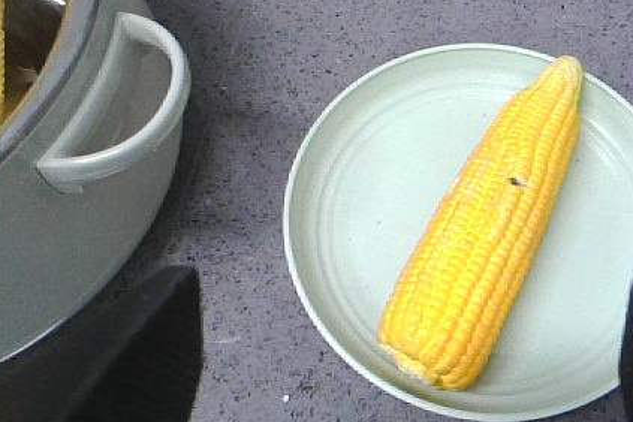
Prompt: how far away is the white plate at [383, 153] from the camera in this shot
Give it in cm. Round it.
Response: approximately 39 centimetres

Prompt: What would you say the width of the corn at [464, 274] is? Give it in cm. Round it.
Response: approximately 5 centimetres

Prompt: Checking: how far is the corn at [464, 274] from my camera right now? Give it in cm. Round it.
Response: approximately 32 centimetres

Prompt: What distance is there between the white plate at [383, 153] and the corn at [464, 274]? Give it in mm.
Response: approximately 99 millimetres

